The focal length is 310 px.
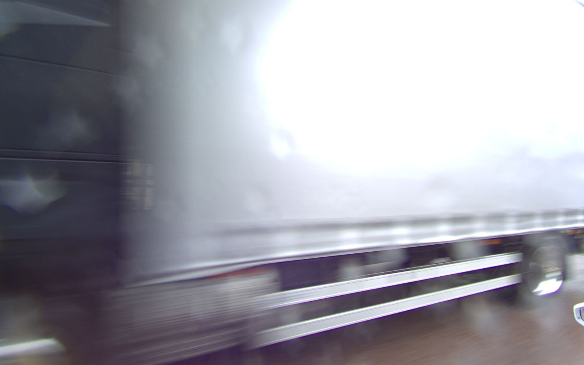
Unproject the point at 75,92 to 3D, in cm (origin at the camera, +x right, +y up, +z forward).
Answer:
(-113, 45, 160)

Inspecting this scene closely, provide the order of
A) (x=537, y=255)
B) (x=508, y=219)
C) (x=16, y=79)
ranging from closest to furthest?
(x=16, y=79) < (x=508, y=219) < (x=537, y=255)

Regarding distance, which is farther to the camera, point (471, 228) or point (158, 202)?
point (471, 228)

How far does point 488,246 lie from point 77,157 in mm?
3734

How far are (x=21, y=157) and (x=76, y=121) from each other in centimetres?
29

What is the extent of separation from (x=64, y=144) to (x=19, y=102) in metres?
0.26

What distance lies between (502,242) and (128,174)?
3.63 metres

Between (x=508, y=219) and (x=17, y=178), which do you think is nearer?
(x=17, y=178)

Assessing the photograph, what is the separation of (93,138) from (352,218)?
179 centimetres

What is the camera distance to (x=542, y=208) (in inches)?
150

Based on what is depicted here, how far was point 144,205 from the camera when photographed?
1733 mm

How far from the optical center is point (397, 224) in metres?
2.67

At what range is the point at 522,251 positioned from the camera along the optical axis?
3.63m

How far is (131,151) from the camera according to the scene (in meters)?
1.72

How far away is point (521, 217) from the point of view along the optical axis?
3.60 m

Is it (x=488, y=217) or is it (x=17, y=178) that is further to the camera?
(x=488, y=217)

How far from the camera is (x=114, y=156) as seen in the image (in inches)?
66.2

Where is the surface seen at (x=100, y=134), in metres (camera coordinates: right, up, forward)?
(-1.05, 0.25, 1.69)

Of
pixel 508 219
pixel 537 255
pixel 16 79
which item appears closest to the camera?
pixel 16 79

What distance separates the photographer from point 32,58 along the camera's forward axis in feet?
5.05

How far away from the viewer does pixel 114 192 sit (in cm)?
170

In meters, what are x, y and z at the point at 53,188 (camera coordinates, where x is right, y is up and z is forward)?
(-1.23, -0.03, 1.58)

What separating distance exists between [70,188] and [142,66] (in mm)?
742
